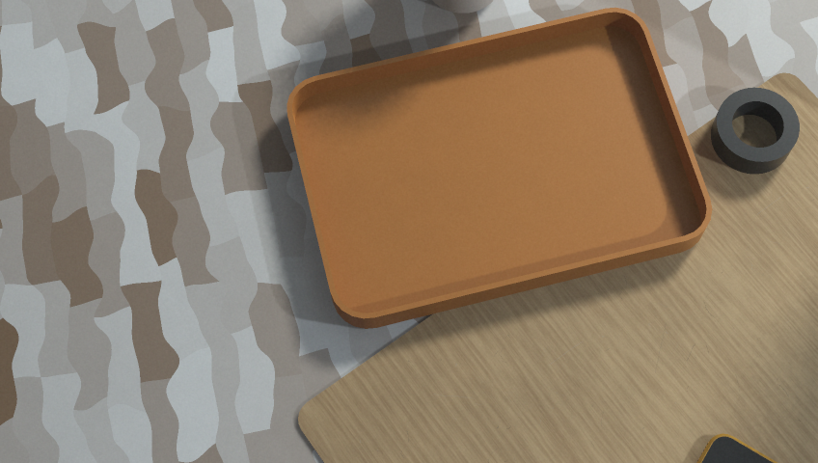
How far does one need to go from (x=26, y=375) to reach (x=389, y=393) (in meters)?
0.219

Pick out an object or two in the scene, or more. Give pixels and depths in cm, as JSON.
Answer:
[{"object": "tray", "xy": [495, 167], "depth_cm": 81.3}]

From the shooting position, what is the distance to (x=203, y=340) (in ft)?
2.567

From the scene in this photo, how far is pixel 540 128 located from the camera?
822 mm

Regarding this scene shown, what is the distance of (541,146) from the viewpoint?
2.684 ft

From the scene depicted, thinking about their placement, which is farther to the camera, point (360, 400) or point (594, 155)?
point (594, 155)

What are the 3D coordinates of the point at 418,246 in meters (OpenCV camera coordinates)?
(0.006, 0.009, 0.796)

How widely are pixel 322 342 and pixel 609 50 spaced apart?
0.268m

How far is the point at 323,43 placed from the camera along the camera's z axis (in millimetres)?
854

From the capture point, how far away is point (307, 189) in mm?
791

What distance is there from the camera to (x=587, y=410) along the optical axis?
0.760m

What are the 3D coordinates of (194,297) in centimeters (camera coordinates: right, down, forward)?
(-13.2, 4.1, 79.2)

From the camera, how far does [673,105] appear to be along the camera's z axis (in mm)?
806

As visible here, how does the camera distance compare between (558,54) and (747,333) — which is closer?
(747,333)

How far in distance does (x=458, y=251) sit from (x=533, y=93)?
11.9 centimetres

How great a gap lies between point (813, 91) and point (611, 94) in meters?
0.132

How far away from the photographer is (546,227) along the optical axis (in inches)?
31.43
